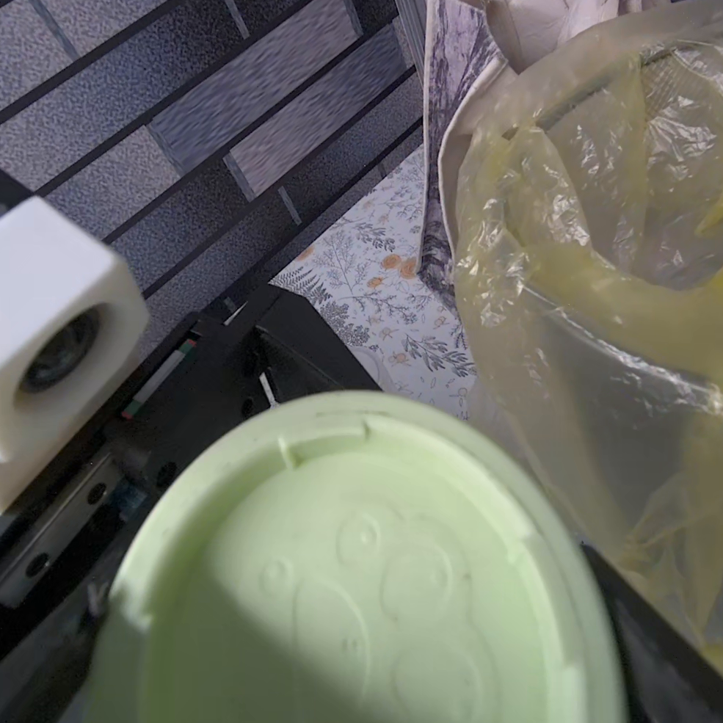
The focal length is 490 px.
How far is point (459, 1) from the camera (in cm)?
42.8
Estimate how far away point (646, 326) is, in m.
0.168
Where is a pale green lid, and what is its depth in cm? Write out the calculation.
Pixel: (356, 580)
Edge pixels: (123, 561), (583, 561)
Apparent span = 583 - 123 = 460 px
Real span ~ 7.5 cm
Distance = focal length * real span / apparent span = 490 * 7.5 / 460 = 8.0 cm
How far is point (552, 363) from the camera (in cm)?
18.3
